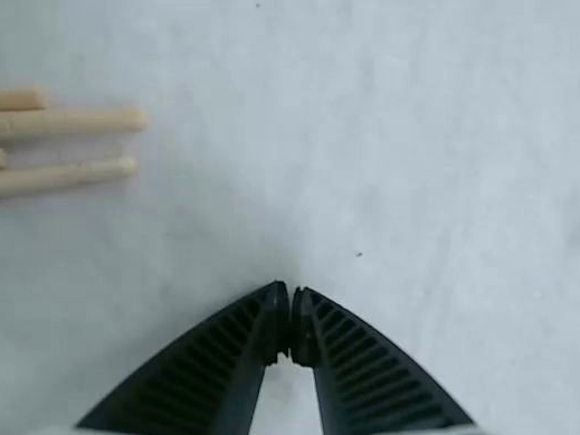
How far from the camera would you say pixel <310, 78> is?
141 mm
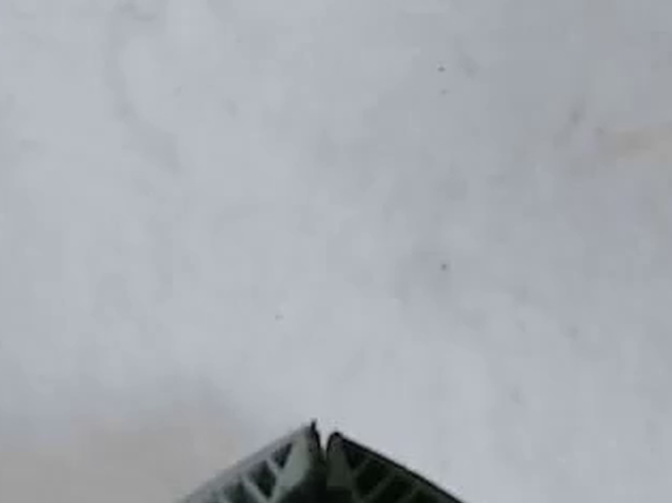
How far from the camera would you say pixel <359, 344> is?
155 mm
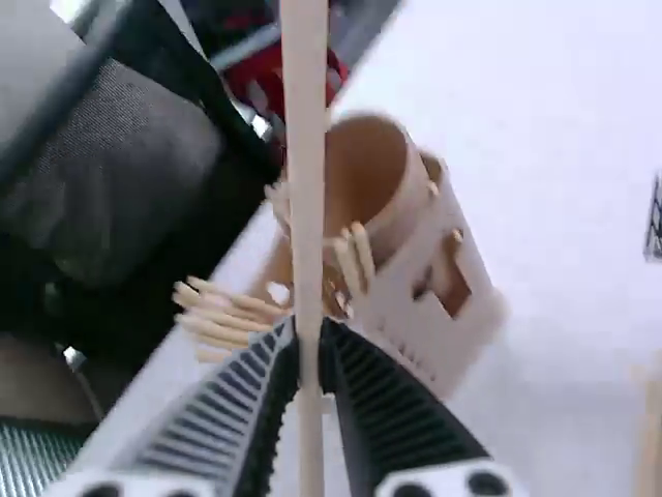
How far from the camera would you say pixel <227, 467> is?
82 mm
